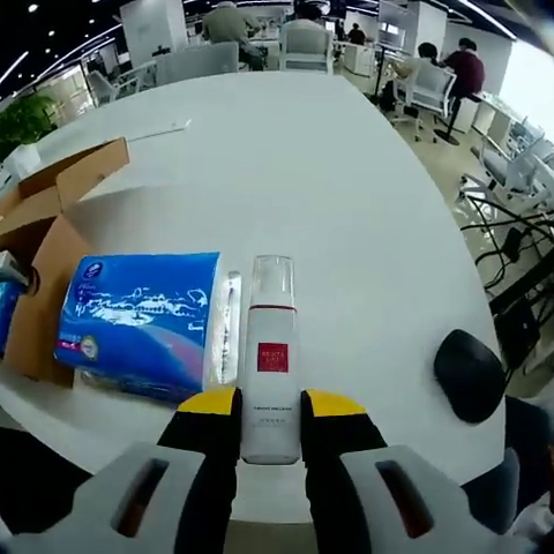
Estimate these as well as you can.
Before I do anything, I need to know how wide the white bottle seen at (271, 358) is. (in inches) 1.0 in.
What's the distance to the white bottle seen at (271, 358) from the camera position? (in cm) 10.7 cm.
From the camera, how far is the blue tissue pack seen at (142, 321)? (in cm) 14.2 cm.
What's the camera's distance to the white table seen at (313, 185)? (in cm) 29.3 cm.
